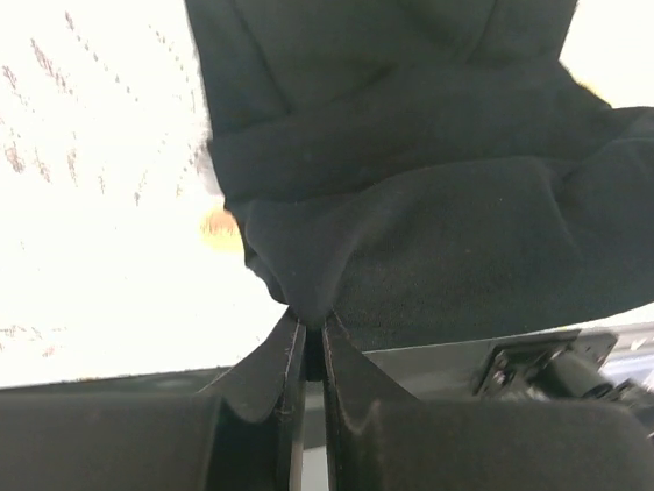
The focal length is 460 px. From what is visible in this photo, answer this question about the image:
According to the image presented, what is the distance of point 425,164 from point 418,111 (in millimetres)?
31

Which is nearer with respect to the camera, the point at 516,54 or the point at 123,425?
the point at 123,425

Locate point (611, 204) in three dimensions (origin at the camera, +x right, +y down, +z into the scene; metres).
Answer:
(0.139, -0.020, 0.225)

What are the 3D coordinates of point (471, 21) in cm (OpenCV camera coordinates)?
(8.4, -13.0, 26.9)

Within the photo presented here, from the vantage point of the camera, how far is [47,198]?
23.9 centimetres

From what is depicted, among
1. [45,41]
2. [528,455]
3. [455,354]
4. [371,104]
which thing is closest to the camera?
[528,455]

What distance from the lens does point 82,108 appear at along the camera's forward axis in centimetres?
22.6

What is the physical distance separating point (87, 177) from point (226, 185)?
74 mm

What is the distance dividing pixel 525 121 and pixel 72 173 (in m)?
0.26

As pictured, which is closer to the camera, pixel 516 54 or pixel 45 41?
pixel 45 41

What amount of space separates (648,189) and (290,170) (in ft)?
0.58

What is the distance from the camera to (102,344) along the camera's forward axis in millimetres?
295

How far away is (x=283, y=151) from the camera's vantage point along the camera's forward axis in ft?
0.84

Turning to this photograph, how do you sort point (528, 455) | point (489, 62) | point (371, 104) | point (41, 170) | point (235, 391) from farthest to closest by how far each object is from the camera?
point (489, 62)
point (371, 104)
point (41, 170)
point (235, 391)
point (528, 455)

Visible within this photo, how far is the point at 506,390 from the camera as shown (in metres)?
0.52

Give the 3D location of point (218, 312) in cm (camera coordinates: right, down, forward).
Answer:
(-7.7, 4.7, 31.8)

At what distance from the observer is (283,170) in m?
0.26

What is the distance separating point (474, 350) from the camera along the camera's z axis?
459mm

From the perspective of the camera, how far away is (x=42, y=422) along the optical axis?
0.03 metres

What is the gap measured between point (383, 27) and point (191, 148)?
126 mm

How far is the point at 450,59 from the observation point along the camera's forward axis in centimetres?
27.9

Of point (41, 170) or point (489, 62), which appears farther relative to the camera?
point (489, 62)

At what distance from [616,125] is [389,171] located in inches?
5.07
